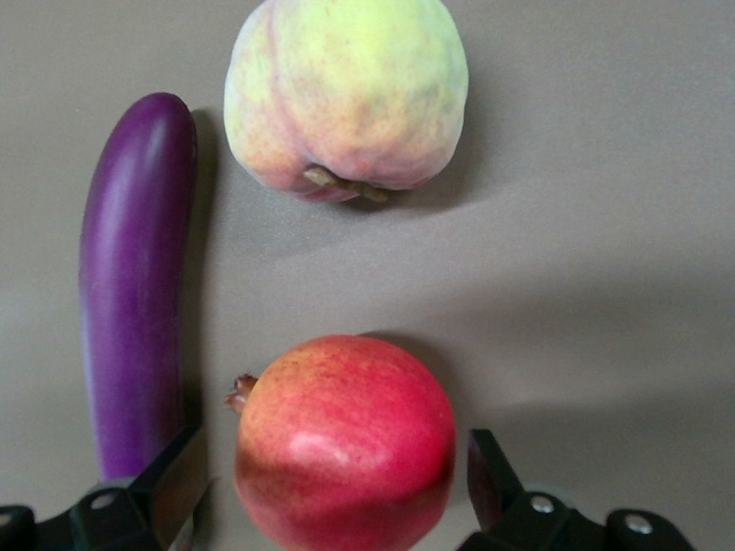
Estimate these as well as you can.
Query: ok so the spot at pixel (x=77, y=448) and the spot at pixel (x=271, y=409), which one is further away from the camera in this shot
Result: spot at pixel (x=77, y=448)
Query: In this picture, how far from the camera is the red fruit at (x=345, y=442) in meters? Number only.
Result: 0.127
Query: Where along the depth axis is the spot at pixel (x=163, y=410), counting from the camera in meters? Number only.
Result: 0.193
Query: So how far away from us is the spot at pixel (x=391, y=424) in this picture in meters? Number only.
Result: 0.130
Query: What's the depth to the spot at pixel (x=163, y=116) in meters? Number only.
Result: 0.179
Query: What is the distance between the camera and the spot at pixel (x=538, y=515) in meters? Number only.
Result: 0.100
